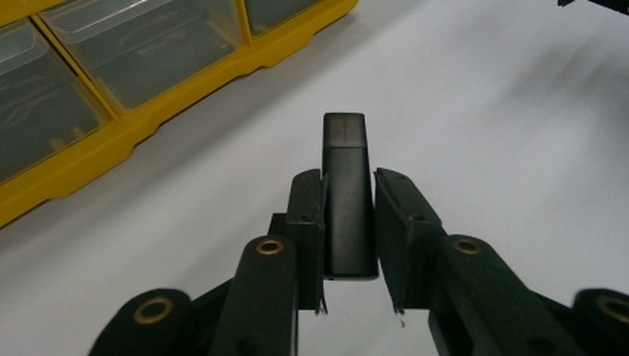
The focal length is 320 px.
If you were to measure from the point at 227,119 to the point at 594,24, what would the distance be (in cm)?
38.0

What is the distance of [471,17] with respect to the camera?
1.105 ft

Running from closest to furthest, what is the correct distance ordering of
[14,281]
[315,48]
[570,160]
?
[14,281] < [570,160] < [315,48]

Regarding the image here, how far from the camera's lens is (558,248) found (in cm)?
21.1

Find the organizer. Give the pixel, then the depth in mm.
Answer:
[89, 95], 207 mm

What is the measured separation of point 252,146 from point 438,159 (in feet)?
0.468

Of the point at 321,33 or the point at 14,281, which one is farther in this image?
the point at 321,33

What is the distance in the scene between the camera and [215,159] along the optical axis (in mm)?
243

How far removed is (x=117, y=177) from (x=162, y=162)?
3.2cm

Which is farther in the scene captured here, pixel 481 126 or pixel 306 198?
pixel 481 126

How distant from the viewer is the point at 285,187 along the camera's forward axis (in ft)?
0.761

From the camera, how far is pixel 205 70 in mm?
256

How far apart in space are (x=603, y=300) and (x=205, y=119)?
0.259 metres

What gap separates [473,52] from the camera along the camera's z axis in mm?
308

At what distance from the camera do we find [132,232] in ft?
0.699

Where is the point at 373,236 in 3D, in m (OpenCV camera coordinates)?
(0.016, 0.016, 0.088)

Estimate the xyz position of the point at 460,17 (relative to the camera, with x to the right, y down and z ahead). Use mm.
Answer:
(153, -170, 337)

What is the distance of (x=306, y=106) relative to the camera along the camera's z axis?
272 mm
